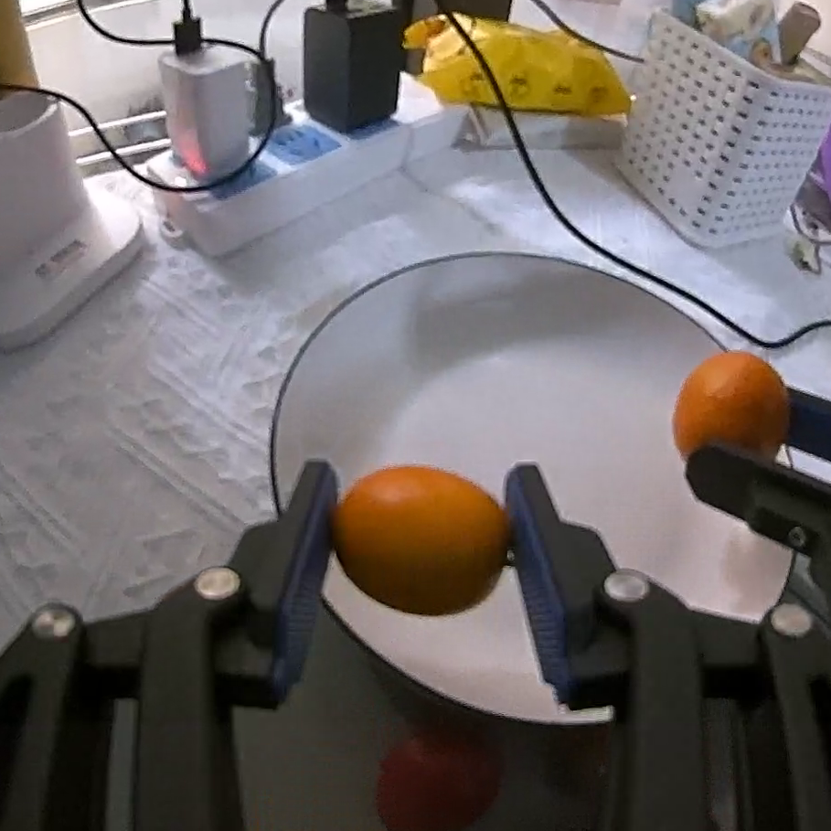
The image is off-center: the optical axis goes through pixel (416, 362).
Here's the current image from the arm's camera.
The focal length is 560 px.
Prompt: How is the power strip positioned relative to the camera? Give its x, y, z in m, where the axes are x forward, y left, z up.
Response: 0.259, 0.060, 0.083

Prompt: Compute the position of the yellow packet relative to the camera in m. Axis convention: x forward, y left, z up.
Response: 0.307, -0.061, 0.168

